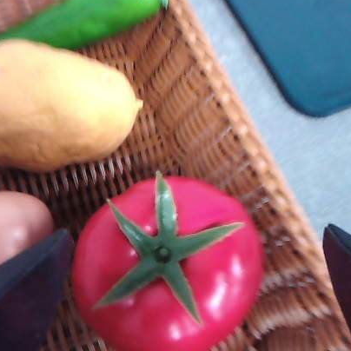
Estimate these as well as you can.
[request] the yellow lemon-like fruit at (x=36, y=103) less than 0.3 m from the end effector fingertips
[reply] yes
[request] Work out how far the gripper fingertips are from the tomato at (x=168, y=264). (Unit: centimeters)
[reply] 3.4 cm, roughly.
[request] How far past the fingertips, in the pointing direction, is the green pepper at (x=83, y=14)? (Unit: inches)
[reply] The green pepper at (x=83, y=14): 5.0 in.
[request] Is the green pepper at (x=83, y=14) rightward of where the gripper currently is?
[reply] no
